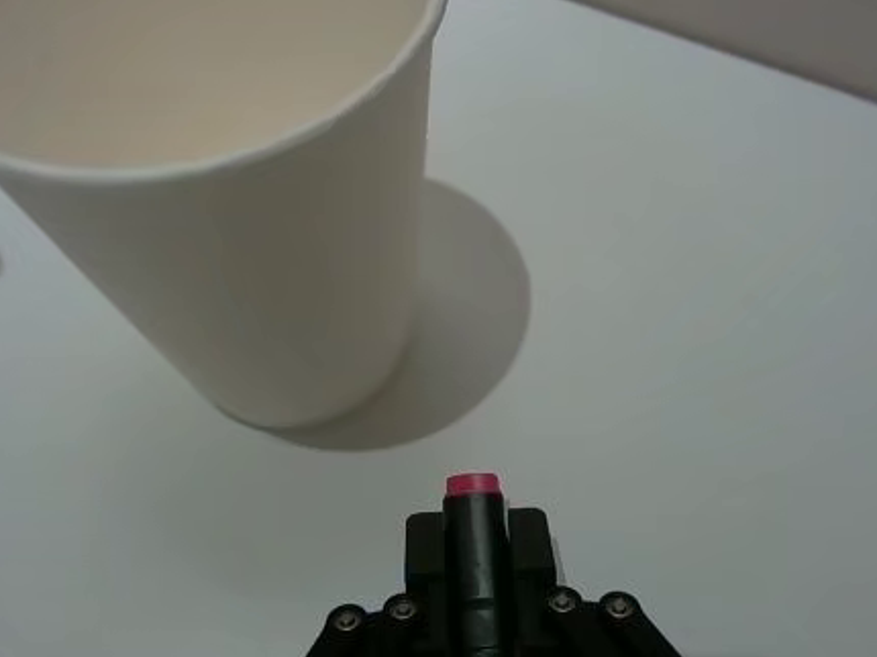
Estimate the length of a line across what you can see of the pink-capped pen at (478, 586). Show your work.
True size: about 1.1 cm
Edge pixels: (449, 588), (511, 584)
Size in pixels = sqrt((511 - 449)^2 + (588 - 584)^2) = 62 px
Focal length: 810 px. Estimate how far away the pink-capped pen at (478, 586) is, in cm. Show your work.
Distance from the camera = focal length * true size / size in pixels = 810 * 1.1 / 62 = 14.4 cm
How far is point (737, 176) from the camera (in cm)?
25.0
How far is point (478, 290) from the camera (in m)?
0.232
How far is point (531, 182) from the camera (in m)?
0.253
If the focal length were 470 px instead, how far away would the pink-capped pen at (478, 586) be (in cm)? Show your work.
Distance from the camera = focal length * true size / size in pixels = 470 * 1.1 / 62 = 8.3 cm
